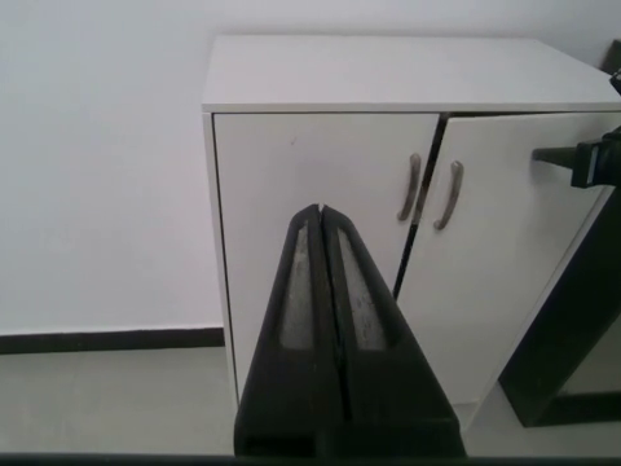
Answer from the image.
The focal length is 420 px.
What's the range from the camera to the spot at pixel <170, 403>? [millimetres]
956
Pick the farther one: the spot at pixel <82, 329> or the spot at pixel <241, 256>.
spot at pixel <82, 329>
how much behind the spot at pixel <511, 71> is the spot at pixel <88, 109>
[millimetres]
130
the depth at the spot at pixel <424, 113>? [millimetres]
453
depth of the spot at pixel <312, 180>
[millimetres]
479
